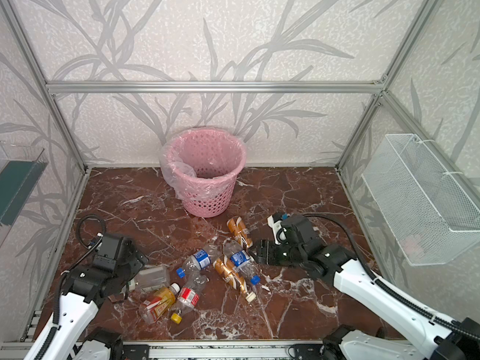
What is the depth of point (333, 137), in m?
1.179
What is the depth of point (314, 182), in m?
1.190
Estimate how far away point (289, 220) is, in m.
0.655
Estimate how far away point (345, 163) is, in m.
1.246
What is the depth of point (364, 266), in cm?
53.6
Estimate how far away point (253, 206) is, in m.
1.100
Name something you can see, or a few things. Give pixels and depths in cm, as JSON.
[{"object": "brown coffee bottle", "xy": [222, 264], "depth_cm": 87.3}, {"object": "clear bottle blue cap", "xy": [200, 259], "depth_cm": 89.0}, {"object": "white wire mesh basket", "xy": [418, 216], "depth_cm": 81.7}]
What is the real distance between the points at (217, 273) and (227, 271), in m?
0.037
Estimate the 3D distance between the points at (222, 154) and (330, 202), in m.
0.493
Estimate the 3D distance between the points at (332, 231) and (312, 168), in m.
0.341
